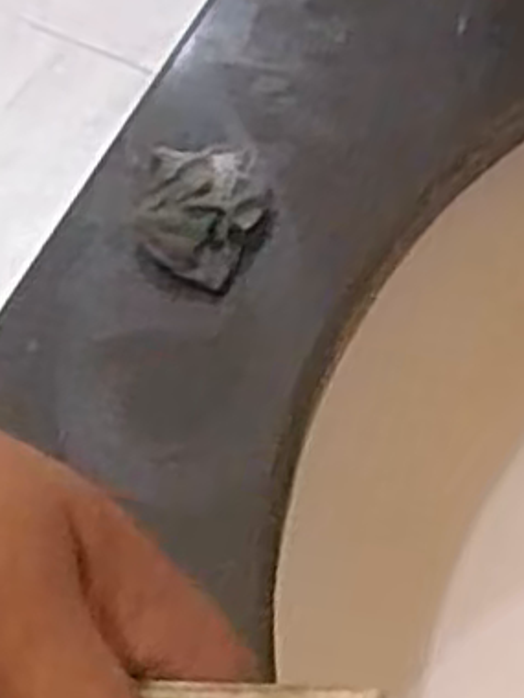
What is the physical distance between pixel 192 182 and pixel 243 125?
0.046 metres

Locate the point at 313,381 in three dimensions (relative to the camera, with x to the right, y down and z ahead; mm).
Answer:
(20, 12, 482)

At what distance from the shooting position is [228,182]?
50.1cm

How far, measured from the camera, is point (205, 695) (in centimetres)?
22.7

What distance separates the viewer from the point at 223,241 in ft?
1.598

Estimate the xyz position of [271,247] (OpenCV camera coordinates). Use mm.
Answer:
(4, -40, 489)

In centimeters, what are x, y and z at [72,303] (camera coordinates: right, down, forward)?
(-7.4, -1.8, 48.7)

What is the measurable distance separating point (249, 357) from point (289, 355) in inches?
0.61

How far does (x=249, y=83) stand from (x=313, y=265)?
9.8 cm

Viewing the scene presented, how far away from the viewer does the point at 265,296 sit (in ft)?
1.586

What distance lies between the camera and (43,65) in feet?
5.487

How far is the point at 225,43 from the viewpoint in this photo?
552 millimetres

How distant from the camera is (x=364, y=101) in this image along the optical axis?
538 mm

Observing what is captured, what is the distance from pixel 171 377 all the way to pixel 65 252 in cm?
6.8

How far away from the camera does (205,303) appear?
0.483m

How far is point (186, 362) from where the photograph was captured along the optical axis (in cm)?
48.2

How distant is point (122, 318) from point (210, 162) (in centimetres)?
7.5

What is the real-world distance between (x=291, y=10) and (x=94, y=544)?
39.0cm
